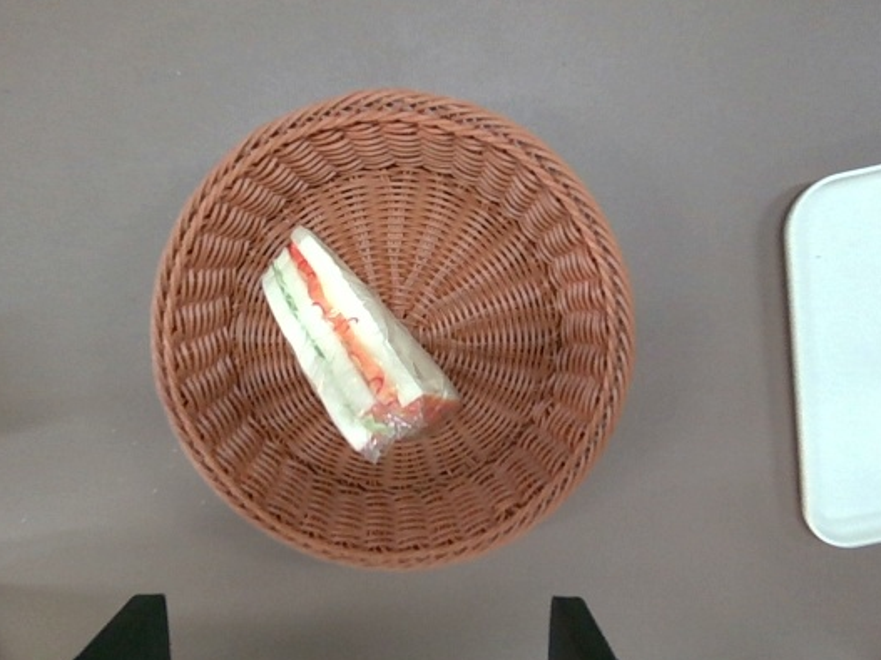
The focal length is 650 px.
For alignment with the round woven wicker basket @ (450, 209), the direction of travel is right.
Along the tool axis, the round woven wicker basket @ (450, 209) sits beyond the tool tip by 11 in.
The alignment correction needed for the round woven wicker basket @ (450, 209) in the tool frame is 1 in to the right and 5 in up.
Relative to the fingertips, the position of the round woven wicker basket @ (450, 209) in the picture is higher.
